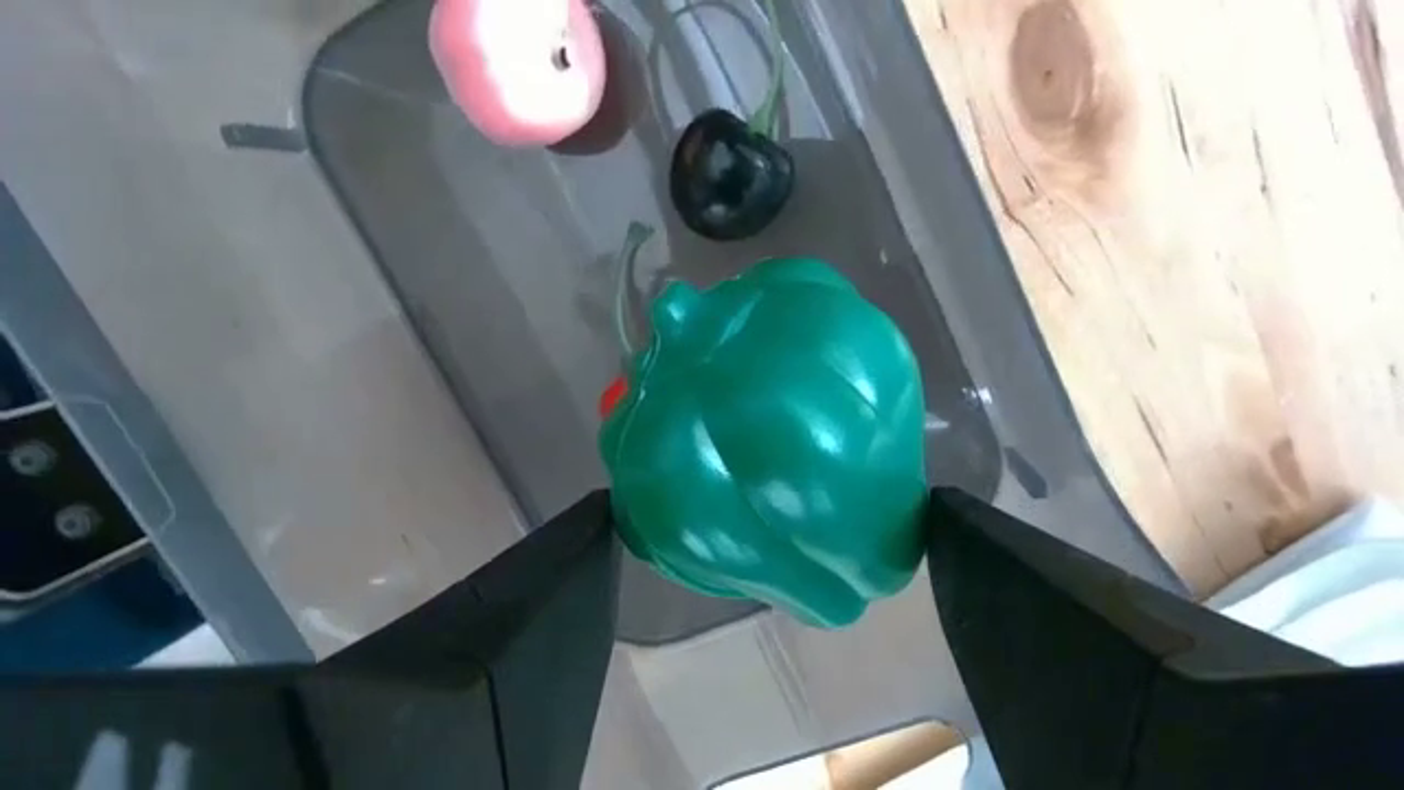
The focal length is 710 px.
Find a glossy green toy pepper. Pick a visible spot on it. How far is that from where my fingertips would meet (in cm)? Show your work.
Where the fingertips would meet: pixel (784, 517), depth ≈ 10.9 cm
Glossy green toy pepper: pixel (762, 424), depth ≈ 8.8 cm
Ahead = object depth - fingertip depth = 8.8 - 10.9 = -2.1 cm
Right of the fingertips ≈ -0.5 cm
Down from the fingertips ≈ -1.5 cm
Distance = √(ahead² + right² + down²) = √((-2.1)² + (-0.5)² + (-1.5)²) = 2.6 cm
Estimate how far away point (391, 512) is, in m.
0.199
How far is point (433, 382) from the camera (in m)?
0.184
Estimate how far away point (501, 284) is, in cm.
17.4
